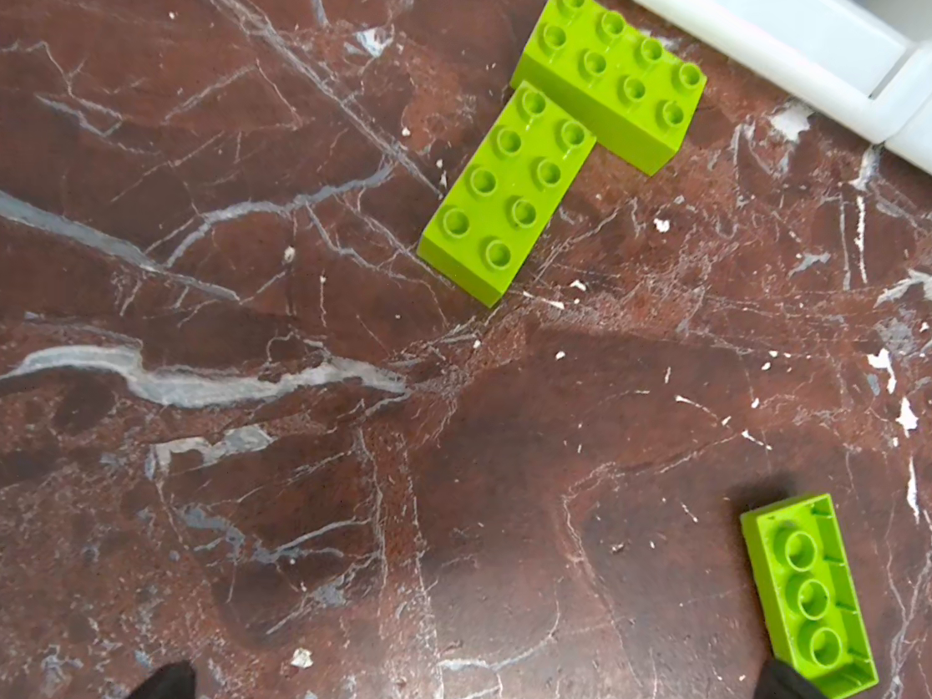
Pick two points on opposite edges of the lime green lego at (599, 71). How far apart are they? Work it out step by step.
Real size ≈ 6.1 cm
Opposite edges: (535, 28), (686, 130)
Size in pixels = √((686 − 535)² + (130 − 28)²) = 182 px
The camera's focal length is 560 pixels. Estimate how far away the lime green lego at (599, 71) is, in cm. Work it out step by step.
Distance from the camera = focal length × real size ÷ size in pixels = 560 × 6.1 ÷ 182 = 18.8 cm
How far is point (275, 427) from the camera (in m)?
0.18
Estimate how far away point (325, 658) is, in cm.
17.5
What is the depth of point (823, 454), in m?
0.22
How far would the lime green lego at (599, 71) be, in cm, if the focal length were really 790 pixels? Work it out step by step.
Distance from the camera = focal length × real size ÷ size in pixels = 790 × 6.1 ÷ 182 = 26.5 cm
